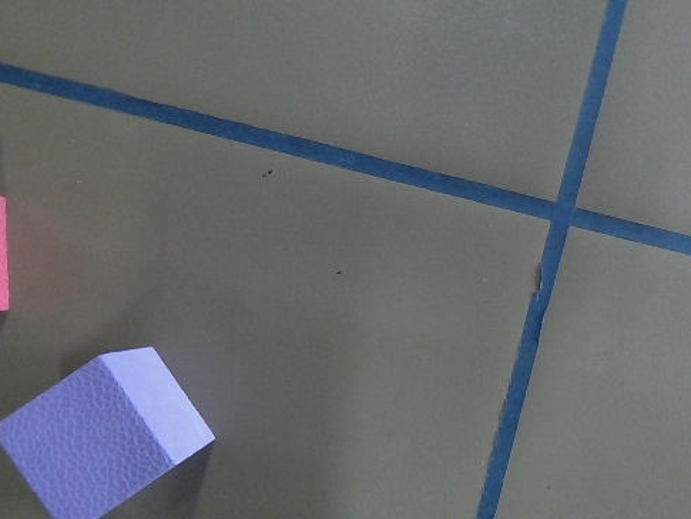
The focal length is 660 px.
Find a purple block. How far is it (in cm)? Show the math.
Pixel: (103, 437)
Endpoints: (65, 378), (141, 491)
Size in pixels = √((141 − 65)² + (491 − 378)²) = 136 px
Physical size ≈ 5.9 cm
Depth = focal length × physical size / size in pixels = 660 × 5.9 / 136 = 28.6 cm
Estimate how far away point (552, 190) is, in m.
0.353
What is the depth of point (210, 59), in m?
0.347
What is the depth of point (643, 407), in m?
0.358
